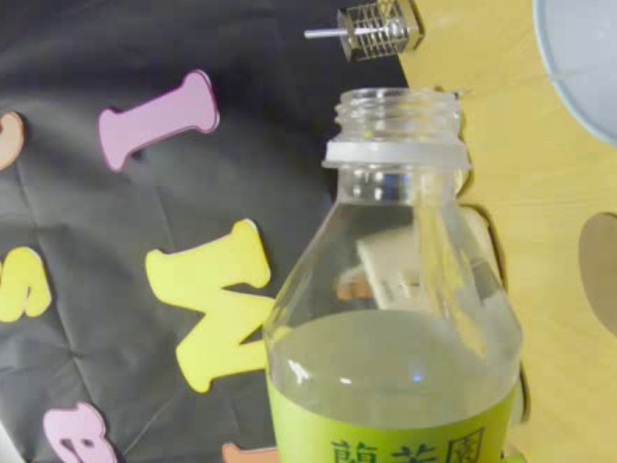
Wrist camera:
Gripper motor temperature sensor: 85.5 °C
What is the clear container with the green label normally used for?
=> Holding a drink
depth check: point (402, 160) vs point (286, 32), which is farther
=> Point (286, 32).
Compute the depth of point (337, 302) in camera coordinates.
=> About 87 millimetres.
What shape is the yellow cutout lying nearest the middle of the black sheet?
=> It is shaped like a block letter M or W, depending on which way it is turned.
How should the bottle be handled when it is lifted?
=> Keep upright and grip gently
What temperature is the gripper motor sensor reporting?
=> The gripper motor sensor is reporting 85.5 °C.
